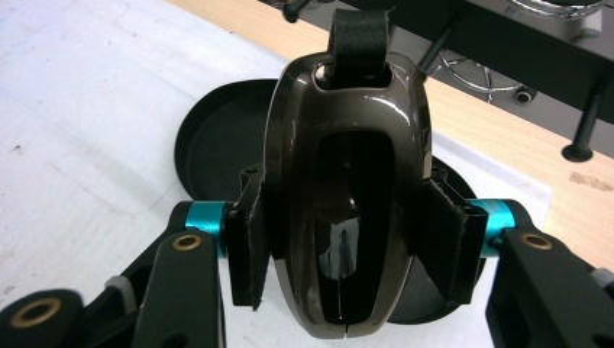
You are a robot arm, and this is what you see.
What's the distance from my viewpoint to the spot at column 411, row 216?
Roughly 0.085 metres.
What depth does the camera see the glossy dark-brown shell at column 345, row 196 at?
Roughly 0.084 metres.
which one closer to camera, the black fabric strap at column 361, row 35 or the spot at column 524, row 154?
The black fabric strap at column 361, row 35.
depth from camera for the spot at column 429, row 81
Roughly 0.388 metres.
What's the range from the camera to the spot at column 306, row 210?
Roughly 0.083 metres.
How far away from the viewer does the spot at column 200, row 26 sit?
Roughly 0.396 metres.
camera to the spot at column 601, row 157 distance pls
Roughly 0.349 metres.
